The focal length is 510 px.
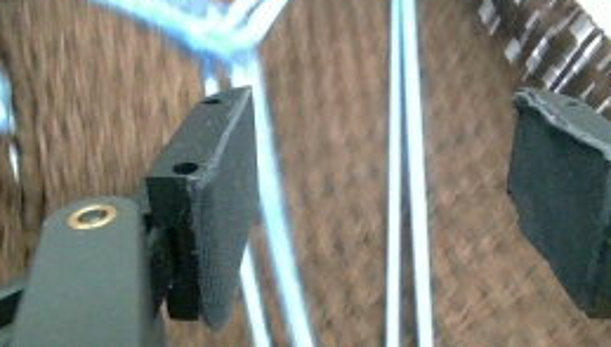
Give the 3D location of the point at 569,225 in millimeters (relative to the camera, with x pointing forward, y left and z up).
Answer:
(90, -49, -10)

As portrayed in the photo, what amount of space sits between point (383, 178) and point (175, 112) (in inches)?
4.11

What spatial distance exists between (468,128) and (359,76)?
62 millimetres

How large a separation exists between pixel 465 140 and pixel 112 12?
196 millimetres

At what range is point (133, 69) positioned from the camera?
10.35 inches

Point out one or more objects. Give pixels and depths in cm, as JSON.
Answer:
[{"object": "brown basket", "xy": [29, 126], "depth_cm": 24.6}]

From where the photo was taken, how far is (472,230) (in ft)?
0.753

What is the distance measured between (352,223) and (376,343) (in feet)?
0.173

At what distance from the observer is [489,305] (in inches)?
8.42

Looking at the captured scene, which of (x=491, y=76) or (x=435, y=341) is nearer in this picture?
(x=435, y=341)

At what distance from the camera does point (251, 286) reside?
21.5 cm

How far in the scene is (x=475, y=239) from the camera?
8.95 inches

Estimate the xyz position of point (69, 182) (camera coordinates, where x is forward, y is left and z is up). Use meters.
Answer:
(0.234, 0.103, -0.004)

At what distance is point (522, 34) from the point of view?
0.839 feet

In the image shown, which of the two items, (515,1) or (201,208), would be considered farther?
(515,1)

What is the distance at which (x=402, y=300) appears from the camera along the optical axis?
21.4 centimetres

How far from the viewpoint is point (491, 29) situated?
10.89 inches

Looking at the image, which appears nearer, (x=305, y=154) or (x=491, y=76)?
(x=305, y=154)
